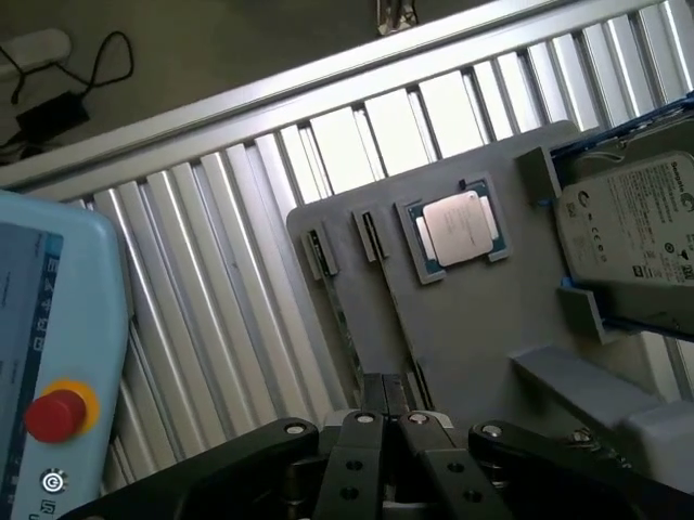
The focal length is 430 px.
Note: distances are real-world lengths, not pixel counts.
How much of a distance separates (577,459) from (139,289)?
291mm

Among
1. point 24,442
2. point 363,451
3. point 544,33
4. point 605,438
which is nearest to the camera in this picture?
point 363,451

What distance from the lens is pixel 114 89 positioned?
1.16 meters

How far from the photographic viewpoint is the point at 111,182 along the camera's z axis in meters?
0.30

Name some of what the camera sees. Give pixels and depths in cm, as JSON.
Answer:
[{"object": "fixture plate", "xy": [488, 325], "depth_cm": 29.3}, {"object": "thin strip", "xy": [397, 316], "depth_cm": 29.4}, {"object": "hard drive", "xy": [633, 233], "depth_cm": 21.3}, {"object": "CPU", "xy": [460, 224], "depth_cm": 27.6}, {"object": "small clip", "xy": [369, 233], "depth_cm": 27.3}, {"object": "red stop button", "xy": [55, 412], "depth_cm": 24.9}]

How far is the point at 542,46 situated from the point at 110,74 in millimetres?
1223

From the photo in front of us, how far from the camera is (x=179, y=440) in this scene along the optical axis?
1.010 ft

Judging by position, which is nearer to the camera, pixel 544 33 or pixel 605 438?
pixel 605 438

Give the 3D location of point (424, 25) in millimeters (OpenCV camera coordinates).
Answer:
(55, -167, 294)

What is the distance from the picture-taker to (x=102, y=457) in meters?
0.28

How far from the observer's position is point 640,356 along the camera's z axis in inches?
11.61

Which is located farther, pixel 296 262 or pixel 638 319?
pixel 296 262

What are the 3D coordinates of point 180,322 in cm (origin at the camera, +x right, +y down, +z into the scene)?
(-11.8, 4.1, 30.4)

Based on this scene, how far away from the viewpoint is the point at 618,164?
0.680 feet

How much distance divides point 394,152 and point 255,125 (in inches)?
3.89

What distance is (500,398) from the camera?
294mm

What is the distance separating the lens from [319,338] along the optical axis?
304 mm

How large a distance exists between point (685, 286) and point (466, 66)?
0.19m
